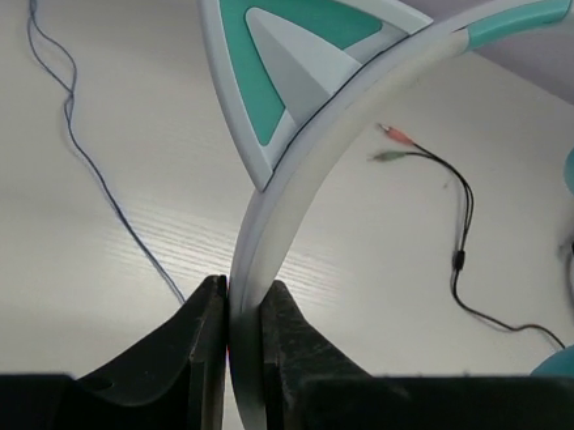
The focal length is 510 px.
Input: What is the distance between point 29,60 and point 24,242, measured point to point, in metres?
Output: 0.143m
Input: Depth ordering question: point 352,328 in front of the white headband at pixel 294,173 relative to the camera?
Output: no
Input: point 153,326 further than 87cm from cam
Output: no
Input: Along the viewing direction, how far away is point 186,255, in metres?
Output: 0.414m
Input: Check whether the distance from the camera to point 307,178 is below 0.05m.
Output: no
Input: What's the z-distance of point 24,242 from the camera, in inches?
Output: 14.1in
